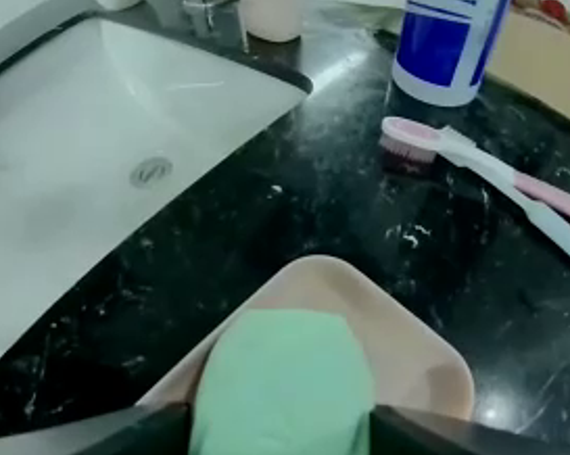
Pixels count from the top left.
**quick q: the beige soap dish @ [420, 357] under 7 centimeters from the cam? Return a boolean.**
false

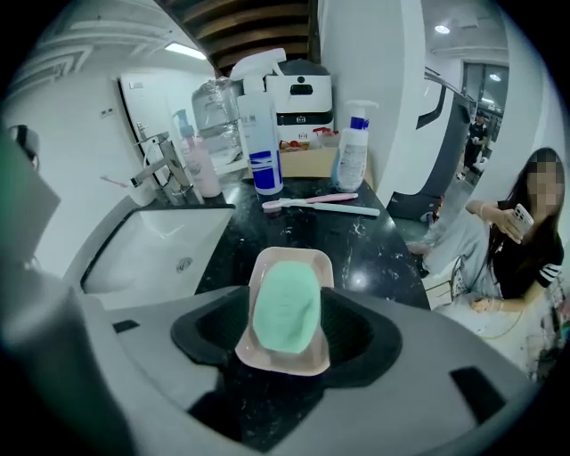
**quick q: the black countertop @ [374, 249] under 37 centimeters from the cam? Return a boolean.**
true

